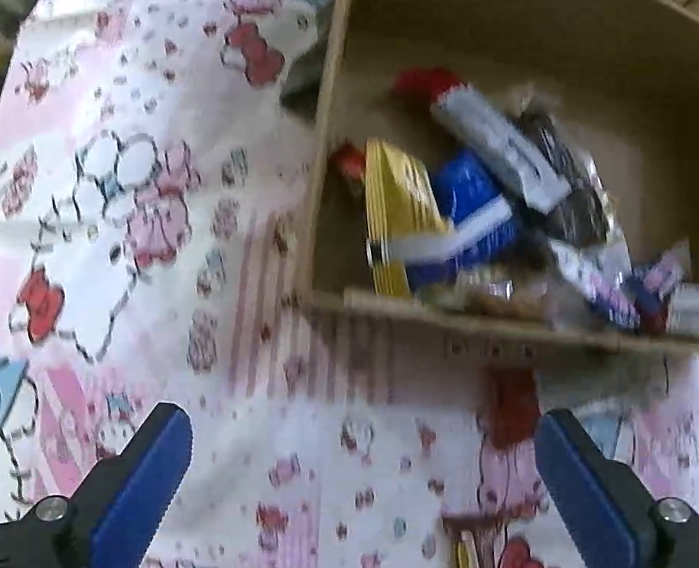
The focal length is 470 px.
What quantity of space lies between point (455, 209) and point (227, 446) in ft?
0.49

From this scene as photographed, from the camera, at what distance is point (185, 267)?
0.23 m

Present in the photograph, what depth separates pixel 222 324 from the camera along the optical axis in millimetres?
227

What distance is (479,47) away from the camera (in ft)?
0.86

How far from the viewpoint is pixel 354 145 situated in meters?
0.26

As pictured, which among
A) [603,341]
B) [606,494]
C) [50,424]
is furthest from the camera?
[50,424]

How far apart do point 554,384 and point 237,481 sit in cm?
17.5

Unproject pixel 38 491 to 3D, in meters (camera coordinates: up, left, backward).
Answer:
(-0.102, 0.155, -0.180)

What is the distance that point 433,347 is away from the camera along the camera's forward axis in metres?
0.24

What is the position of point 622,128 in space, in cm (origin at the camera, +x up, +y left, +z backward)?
(11.0, -19.2, -28.0)

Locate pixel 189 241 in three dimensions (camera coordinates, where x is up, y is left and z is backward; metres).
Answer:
(0.022, 0.086, -0.241)

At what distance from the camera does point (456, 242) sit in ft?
0.65

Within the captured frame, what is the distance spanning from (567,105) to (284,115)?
0.613 ft

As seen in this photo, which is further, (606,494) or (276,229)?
(276,229)

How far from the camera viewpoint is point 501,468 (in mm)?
223

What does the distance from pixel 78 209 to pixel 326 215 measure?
0.14 metres

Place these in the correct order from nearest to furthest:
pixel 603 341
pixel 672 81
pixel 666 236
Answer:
pixel 603 341, pixel 672 81, pixel 666 236

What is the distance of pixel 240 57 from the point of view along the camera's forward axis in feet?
0.96

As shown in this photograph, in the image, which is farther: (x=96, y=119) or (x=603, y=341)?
(x=96, y=119)

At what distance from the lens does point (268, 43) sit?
300 mm

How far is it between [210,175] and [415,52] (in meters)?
0.15

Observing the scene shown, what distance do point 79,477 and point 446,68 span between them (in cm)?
30.5

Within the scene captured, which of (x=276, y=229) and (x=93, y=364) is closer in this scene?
(x=93, y=364)
